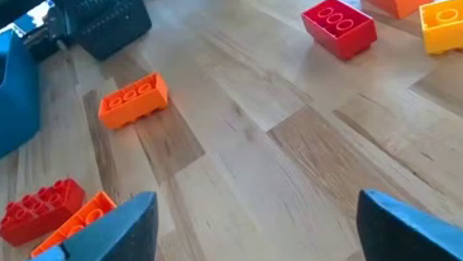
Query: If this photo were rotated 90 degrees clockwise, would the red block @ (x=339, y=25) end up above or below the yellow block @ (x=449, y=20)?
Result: above
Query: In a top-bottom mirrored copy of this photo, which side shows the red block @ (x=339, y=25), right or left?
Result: right
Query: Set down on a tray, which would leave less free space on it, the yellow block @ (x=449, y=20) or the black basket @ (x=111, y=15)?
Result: the black basket
